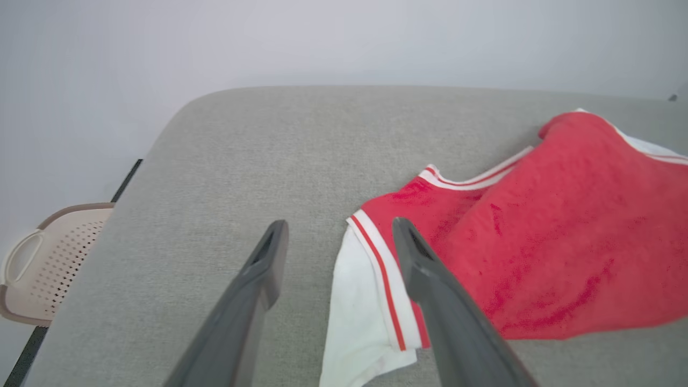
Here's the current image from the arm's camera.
1. At what distance from the camera does pixel column 386, row 262 appear?
(A) 0.40 m (B) 0.21 m
B
2. Which of the two, pixel column 235, row 40 or pixel column 81, row 91, is further from the camera?
(A) pixel column 81, row 91 (B) pixel column 235, row 40
A
3. Need the closer of pixel column 71, row 173 and pixel column 285, row 43 to the camera.
(A) pixel column 71, row 173 (B) pixel column 285, row 43
B
4. Tell me how far it is between pixel column 81, row 91 and pixel column 285, row 43.
(A) 0.53 m (B) 1.09 m
A
